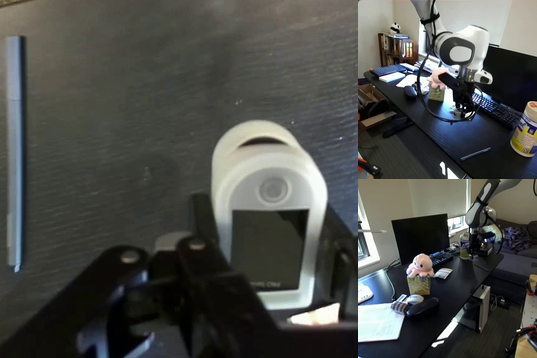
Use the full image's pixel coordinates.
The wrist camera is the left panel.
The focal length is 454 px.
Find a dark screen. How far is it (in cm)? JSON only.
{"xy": [270, 247], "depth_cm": 14.7}
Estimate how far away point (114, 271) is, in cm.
11.3
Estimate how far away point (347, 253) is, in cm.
13.1
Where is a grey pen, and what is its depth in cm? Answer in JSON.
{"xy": [15, 153], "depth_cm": 29.4}
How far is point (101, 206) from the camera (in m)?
0.310
